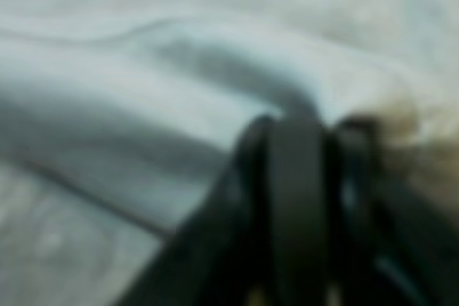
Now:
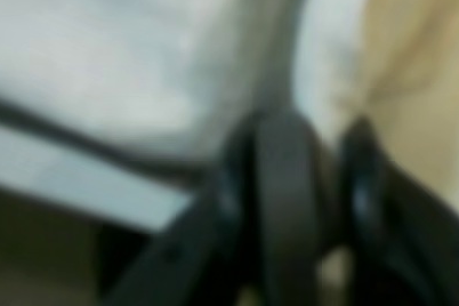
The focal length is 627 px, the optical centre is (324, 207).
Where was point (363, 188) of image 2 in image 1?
on the gripper
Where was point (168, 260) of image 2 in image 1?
on the gripper
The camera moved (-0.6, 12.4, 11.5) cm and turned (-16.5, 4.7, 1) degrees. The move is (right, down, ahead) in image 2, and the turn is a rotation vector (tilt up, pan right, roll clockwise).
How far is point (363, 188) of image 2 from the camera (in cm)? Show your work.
Match in image 1: it moves with the camera, so can't triangulate
Estimated depth ≈ 9.6 cm
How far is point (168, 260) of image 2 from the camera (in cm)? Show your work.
Match in image 1: it moves with the camera, so can't triangulate
Estimated depth ≈ 8.6 cm
